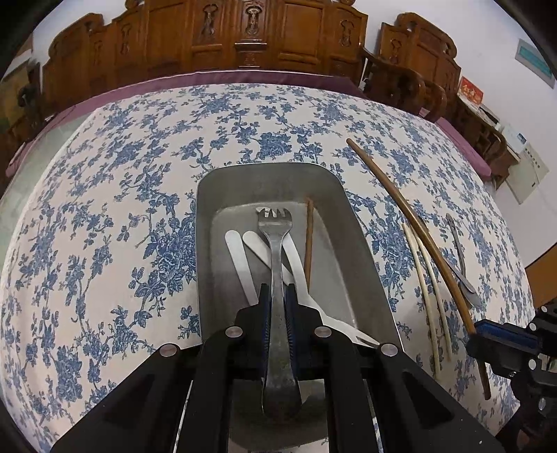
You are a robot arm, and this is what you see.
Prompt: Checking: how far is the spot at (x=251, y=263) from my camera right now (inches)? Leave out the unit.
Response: 7

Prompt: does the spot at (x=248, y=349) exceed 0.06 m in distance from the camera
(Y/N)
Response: Y

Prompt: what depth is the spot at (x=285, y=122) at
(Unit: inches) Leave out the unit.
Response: 13

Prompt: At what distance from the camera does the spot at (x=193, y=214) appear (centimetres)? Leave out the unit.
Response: 21

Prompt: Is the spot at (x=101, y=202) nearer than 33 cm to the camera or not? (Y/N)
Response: Y

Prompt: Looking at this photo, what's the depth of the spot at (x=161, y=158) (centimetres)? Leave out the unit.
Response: 25

